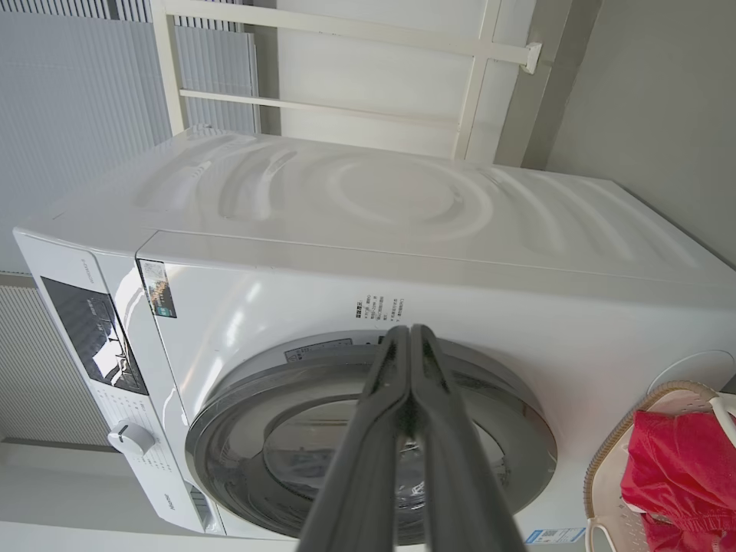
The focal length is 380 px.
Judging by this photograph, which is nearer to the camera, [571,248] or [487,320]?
[487,320]

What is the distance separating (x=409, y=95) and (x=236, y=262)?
113.3 cm

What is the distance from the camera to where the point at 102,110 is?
49.52 inches

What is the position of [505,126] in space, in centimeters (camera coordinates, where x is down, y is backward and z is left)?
(-52.3, -132.0, -48.2)

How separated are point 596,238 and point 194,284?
51.1cm

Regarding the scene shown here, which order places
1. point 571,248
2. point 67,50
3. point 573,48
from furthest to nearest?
point 67,50 > point 573,48 > point 571,248

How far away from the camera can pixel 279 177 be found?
1.987ft

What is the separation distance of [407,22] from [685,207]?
3.274 ft

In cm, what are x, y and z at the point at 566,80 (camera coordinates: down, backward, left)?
(-53.9, -102.5, -54.6)

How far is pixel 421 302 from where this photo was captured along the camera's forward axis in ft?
1.308

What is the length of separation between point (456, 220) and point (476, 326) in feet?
0.565

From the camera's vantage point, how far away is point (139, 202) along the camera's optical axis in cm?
48.6

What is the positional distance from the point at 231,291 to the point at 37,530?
8.453 ft

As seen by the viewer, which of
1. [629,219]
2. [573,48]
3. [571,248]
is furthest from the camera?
[573,48]

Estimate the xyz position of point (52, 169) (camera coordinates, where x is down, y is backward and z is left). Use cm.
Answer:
(-36.4, -137.5, 108.6)

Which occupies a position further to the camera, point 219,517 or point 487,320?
point 219,517

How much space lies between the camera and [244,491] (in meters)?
0.539

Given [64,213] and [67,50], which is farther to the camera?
[67,50]

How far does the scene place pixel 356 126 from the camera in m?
1.381

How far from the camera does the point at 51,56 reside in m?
1.191

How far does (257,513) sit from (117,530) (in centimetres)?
206.0

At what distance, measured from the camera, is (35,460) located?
2164 millimetres

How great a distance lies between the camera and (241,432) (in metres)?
0.478
